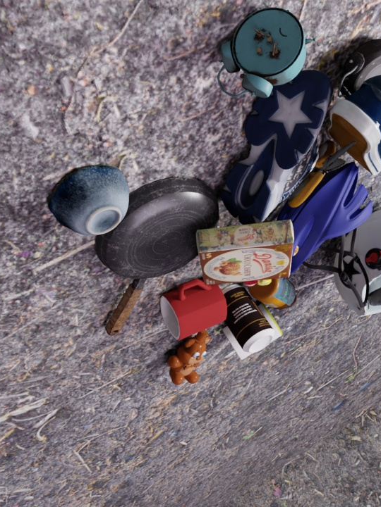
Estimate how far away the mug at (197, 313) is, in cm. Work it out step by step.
Opposite edges: (163, 320), (223, 294)
Actual span parallel to the image plane ~ 11.8 cm
Span in pixels = sqrt((223 - 163)**2 + (320 - 294)**2) = 65 px
Focal length ~ 650 px
Distance from the camera = focal length * actual span / span in pixels = 650 * 11.8 / 65 = 118.0 cm
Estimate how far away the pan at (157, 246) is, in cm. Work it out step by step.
Opposite edges: (106, 324), (218, 214)
Actual span parallel to the image plane ~ 25.1 cm
Span in pixels = sqrt((218 - 106)**2 + (324 - 214)**2) = 157 px
Distance from the camera = focal length * actual span / span in pixels = 650 * 25.1 / 157 = 103.9 cm
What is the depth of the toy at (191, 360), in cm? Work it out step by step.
Opposite edges: (204, 330), (190, 383)
Actual span parallel to the image plane ~ 11.6 cm
Span in pixels = sqrt((204 - 190)**2 + (383 - 330)**2) = 55 px
Distance from the camera = focal length * actual span / span in pixels = 650 * 11.6 / 55 = 137.1 cm
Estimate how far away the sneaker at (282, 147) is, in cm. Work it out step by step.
Opposite edges: (306, 69), (252, 223)
Actual span parallel to the image plane ~ 24.5 cm
Span in pixels = sqrt((306 - 252)**2 + (223 - 69)**2) = 163 px
Distance from the camera = focal length * actual span / span in pixels = 650 * 24.5 / 163 = 97.7 cm
